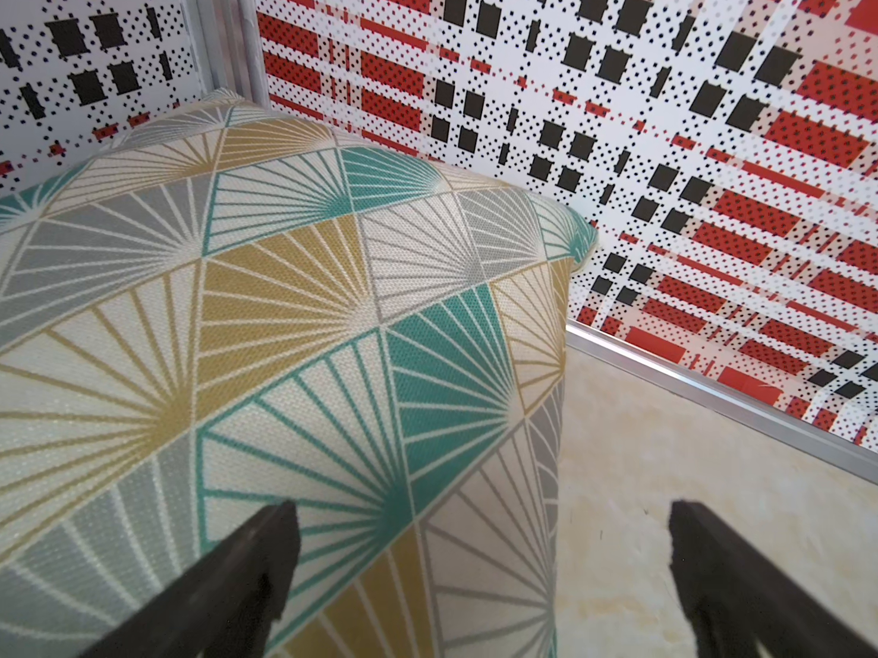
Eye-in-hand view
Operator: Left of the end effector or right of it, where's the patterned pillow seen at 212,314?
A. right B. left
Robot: B
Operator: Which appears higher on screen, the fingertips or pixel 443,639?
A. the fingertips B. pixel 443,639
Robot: A
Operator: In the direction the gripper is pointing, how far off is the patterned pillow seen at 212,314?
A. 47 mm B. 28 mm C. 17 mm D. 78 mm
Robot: D
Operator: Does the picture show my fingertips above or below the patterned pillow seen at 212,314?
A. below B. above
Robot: A
